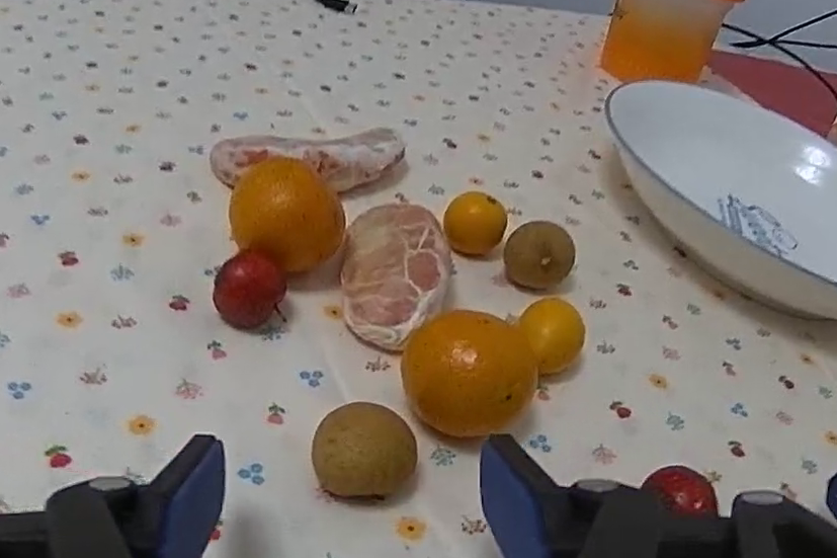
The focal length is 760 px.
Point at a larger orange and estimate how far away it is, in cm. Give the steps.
Position in the image: (468, 371)
Endpoints: (401, 373), (536, 373)
Span in pixels = 536 − 401 = 135 px
Real span ≈ 3.9 cm
Distance from the camera = focal length × real span / span in pixels = 760 × 3.9 / 135 = 22.0 cm
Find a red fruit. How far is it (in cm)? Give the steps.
Position in the image: (249, 288)
Endpoints: (228, 321), (267, 256)
Span in pixels = √((267 − 228)² + (321 − 256)²) = 76 px
Real span ≈ 2.4 cm
Distance from the camera = focal length × real span / span in pixels = 760 × 2.4 / 76 = 24.0 cm
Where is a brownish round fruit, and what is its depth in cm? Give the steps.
Position in the image: (541, 251)
Endpoints: (503, 255), (575, 255)
Span in pixels = 575 − 503 = 72 px
Real span ≈ 2.8 cm
Distance from the camera = focal length × real span / span in pixels = 760 × 2.8 / 72 = 29.6 cm
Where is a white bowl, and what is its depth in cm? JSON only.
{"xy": [766, 202], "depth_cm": 38.2}
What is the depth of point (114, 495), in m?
0.10
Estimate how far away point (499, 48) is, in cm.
51.5
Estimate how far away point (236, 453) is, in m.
0.20
